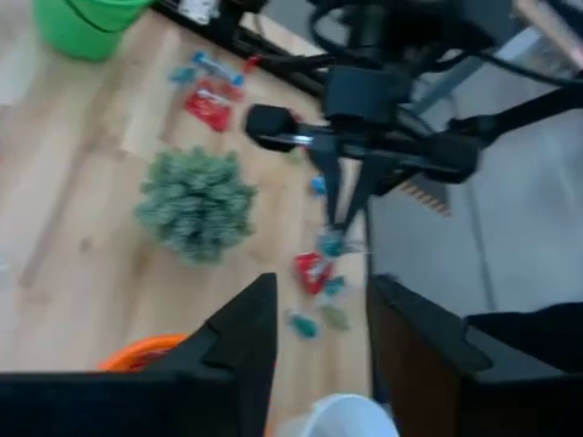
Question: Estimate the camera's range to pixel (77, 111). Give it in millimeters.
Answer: 545 millimeters

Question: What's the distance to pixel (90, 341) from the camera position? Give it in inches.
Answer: 16.9 inches

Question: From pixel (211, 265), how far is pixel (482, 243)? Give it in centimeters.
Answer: 252.2 centimeters

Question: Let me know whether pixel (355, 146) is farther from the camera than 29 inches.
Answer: no

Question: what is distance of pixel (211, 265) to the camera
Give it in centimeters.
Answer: 55.1 centimeters

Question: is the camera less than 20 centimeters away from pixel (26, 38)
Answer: no

